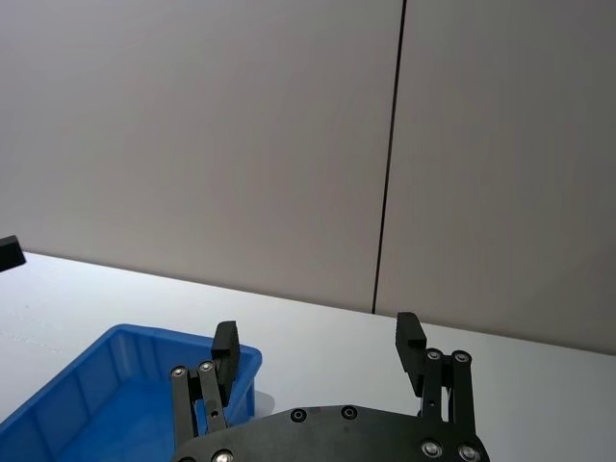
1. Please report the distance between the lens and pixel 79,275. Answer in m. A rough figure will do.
Around 0.66 metres.
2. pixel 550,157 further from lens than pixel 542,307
No.
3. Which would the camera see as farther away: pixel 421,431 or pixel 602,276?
Pixel 602,276.
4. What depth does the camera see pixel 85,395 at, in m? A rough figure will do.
Around 0.38 metres.
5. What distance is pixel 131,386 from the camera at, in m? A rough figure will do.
Around 0.43 metres.
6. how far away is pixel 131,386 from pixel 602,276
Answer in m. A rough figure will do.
Around 0.58 metres.
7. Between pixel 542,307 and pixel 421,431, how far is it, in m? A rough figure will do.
Around 0.48 metres.
